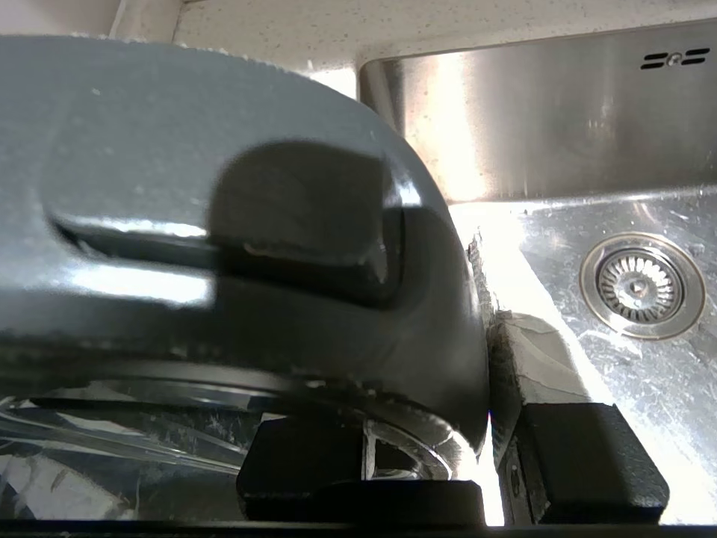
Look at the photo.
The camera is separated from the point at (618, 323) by 18.1 inches.
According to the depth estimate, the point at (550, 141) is 17.2 inches from the camera.
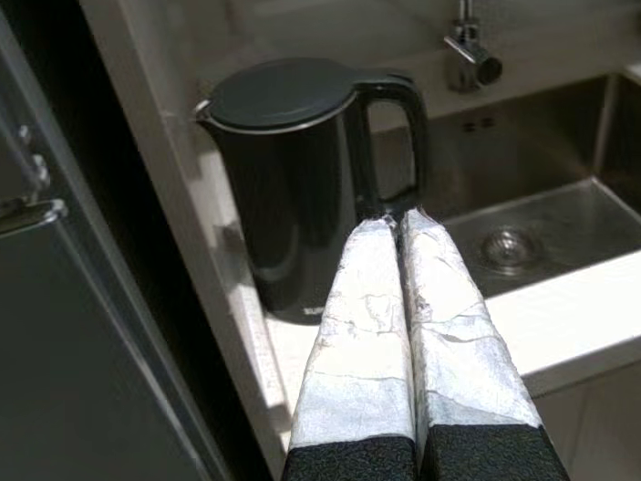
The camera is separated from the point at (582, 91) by 37.5 inches.
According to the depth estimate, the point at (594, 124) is 39.2 inches from the camera.
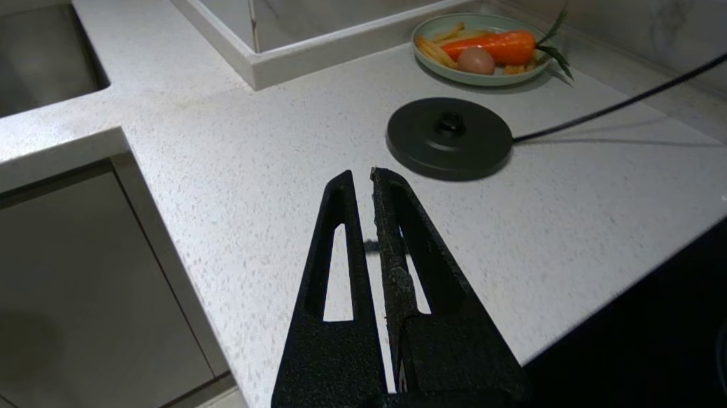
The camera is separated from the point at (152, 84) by 23.7 inches.
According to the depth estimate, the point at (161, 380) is 37.1 inches from the camera.
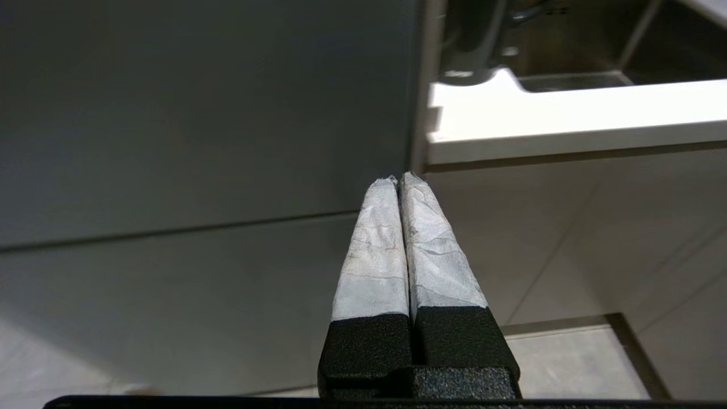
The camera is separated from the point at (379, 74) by 13.3 inches.
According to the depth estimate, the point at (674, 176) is 25.1 inches from the camera.
